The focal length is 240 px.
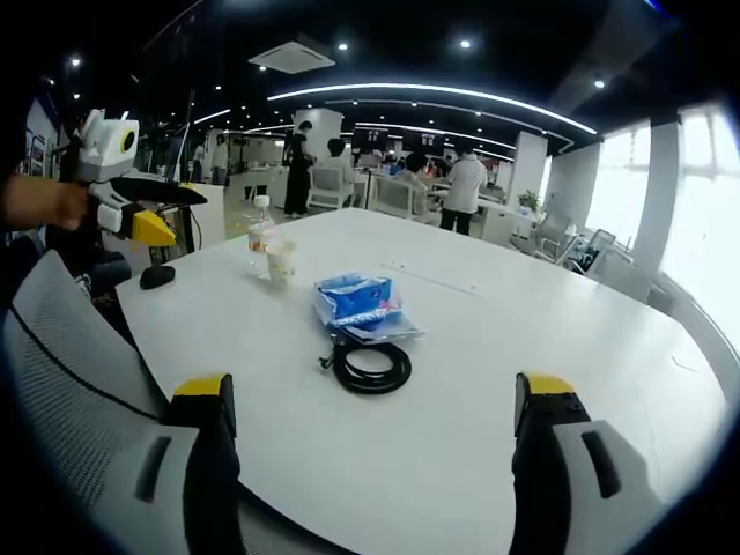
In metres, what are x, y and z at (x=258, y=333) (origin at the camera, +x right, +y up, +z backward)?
(-0.180, -0.093, -0.342)

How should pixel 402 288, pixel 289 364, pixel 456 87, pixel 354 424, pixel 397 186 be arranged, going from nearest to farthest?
1. pixel 354 424
2. pixel 289 364
3. pixel 402 288
4. pixel 397 186
5. pixel 456 87

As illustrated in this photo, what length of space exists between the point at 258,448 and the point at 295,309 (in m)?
0.266

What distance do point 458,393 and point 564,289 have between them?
858mm

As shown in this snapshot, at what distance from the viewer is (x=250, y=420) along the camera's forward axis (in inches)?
8.28

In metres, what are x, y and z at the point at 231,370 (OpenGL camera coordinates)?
(-0.188, -0.129, -0.265)

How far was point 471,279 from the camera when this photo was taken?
70.1 centimetres

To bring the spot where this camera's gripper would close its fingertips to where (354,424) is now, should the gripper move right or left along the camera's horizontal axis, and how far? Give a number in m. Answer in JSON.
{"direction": "left", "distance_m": 0.033}

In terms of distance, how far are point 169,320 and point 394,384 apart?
38.3 cm

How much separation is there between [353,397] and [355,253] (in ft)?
1.637

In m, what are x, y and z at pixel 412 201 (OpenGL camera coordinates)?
(0.373, 0.699, -2.274)

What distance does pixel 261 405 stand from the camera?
233 mm

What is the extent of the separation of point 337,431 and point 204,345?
231 millimetres

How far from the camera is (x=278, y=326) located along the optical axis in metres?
0.369

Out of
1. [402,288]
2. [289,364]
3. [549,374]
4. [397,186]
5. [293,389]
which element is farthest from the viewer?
[397,186]

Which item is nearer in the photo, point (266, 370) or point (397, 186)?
point (266, 370)

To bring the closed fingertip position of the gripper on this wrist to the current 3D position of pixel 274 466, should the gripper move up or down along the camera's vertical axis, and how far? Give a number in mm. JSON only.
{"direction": "down", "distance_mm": 135}

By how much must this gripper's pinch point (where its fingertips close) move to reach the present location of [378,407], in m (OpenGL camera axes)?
(-0.005, -0.108, -0.139)

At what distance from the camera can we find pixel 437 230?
1.254 m

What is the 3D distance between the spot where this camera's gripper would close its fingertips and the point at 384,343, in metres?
0.245

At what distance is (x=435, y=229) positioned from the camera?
127.0 centimetres

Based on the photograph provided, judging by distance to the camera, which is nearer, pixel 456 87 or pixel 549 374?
pixel 549 374

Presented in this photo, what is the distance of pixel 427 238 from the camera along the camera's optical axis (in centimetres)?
104.1

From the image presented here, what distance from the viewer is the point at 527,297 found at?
2.115 ft

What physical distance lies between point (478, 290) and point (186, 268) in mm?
759

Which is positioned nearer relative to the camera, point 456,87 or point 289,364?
point 289,364

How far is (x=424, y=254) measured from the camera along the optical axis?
831 millimetres
